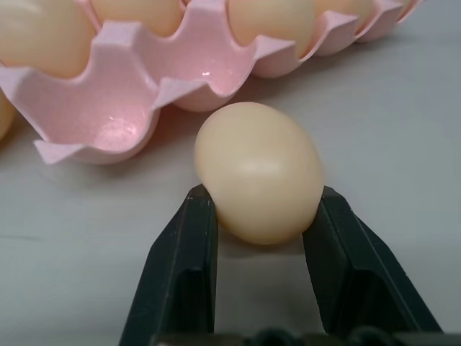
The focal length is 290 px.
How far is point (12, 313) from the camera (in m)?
0.081
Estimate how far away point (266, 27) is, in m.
0.117
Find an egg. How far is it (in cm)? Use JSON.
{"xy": [258, 166], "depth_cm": 7.9}
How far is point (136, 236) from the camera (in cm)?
9.5
